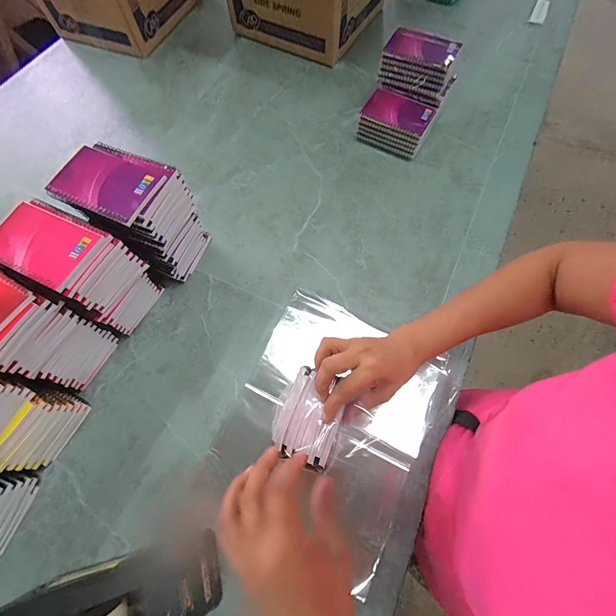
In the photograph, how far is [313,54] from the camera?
0.73 meters

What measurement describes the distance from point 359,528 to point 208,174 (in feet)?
2.17

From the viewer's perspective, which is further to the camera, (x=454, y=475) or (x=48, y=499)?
(x=48, y=499)

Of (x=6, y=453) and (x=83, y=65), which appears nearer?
(x=6, y=453)

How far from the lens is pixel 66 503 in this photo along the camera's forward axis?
0.41 m

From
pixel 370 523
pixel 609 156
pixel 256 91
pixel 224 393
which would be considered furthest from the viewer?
pixel 609 156

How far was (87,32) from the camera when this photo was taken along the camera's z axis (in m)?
0.82

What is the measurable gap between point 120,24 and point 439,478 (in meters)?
1.16

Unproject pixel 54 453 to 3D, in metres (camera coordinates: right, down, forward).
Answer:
(-0.360, 0.206, 0.435)

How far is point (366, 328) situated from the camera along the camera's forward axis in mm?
469

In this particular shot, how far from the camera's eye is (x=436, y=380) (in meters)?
0.46

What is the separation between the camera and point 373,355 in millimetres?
310

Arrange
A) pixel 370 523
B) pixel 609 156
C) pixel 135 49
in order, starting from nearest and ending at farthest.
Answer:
pixel 370 523, pixel 135 49, pixel 609 156

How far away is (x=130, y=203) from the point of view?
0.37m

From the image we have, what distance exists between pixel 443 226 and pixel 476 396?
0.982ft

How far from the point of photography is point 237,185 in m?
0.61

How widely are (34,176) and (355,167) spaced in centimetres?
69.3

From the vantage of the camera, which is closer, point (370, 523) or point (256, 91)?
point (370, 523)

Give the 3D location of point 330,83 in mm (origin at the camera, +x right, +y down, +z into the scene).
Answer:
(52, -525, 717)

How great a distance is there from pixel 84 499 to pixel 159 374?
0.600 feet

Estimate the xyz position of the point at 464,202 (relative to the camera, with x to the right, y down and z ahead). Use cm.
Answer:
(29.2, -19.8, 57.3)

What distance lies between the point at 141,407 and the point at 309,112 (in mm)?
663

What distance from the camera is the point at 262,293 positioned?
0.52m
